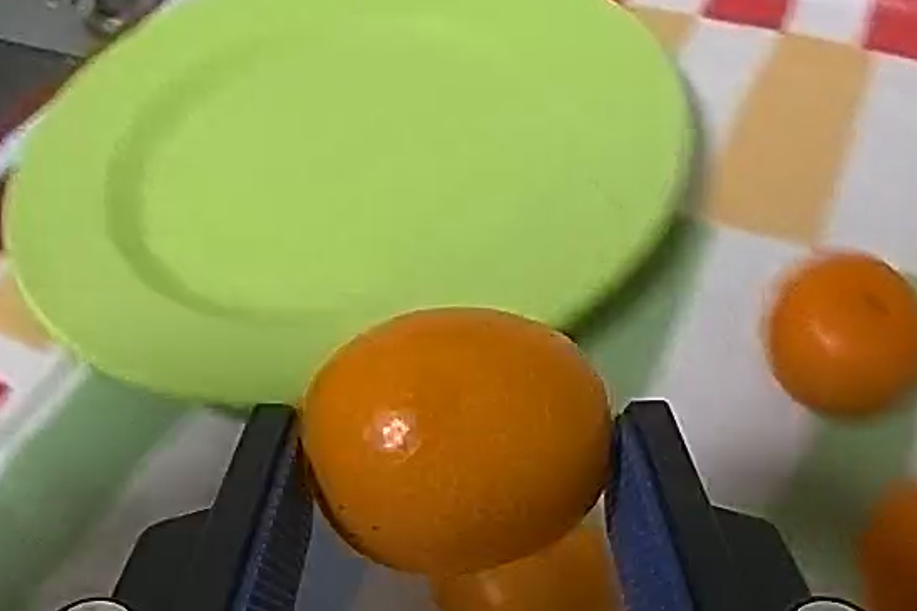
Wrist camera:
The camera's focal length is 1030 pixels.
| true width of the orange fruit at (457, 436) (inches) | 1.3 |
